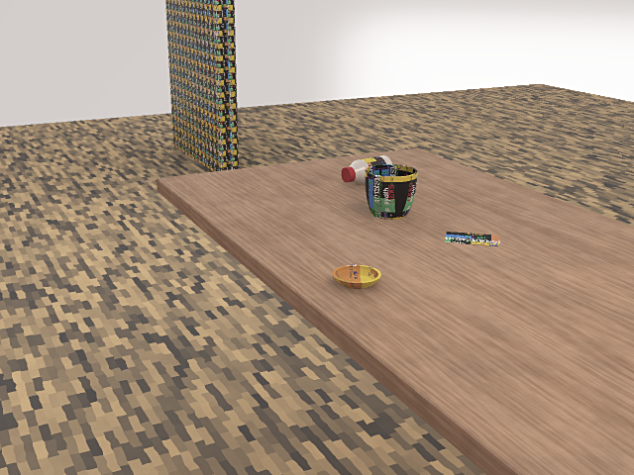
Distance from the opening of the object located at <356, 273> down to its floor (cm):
1
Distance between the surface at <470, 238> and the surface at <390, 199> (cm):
16
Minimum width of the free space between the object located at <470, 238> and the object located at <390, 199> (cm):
9
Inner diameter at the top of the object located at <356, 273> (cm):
6
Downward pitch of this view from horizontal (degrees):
19
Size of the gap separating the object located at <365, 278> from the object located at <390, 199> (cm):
25
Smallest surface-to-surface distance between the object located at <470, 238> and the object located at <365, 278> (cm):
19
